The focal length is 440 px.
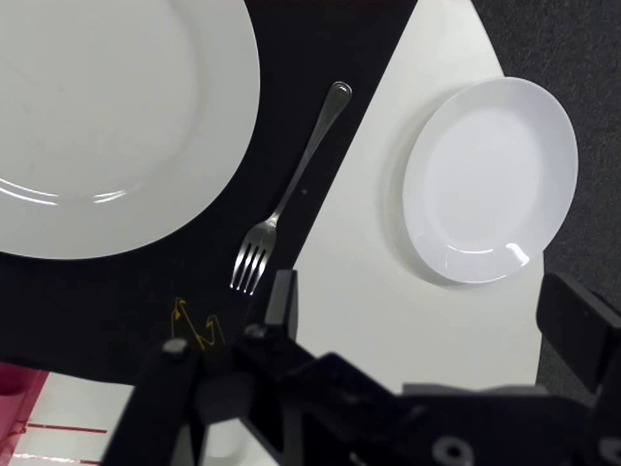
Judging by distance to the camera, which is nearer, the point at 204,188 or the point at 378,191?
the point at 204,188

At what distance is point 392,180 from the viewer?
38.2 centimetres

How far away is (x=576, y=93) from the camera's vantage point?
1.273 meters

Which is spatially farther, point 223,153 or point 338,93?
point 338,93

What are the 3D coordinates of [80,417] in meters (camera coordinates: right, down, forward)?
(-0.180, 0.145, 0.356)

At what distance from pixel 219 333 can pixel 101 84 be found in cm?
20.4

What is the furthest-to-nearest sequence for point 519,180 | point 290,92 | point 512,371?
point 512,371 > point 519,180 > point 290,92

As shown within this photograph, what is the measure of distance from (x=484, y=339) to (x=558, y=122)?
0.750 ft

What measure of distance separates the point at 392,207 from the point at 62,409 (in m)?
0.310

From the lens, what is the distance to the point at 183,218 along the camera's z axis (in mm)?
313

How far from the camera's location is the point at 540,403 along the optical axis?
0.083 m

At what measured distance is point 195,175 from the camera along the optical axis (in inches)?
12.31

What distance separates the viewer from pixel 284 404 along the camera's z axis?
95mm

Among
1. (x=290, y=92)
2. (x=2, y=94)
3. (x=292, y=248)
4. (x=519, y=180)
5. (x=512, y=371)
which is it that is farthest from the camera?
(x=512, y=371)

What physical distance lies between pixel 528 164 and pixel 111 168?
36.3cm

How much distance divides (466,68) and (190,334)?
0.321m

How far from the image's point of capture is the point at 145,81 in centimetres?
29.8

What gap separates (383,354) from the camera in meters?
0.428

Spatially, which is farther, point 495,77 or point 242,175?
point 495,77

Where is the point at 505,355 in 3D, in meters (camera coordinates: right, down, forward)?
(0.215, 0.135, 0.479)

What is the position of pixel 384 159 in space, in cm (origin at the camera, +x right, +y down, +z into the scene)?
(6.3, -6.2, 37.4)

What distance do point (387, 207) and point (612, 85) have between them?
4.324 feet

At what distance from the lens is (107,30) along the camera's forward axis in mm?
285
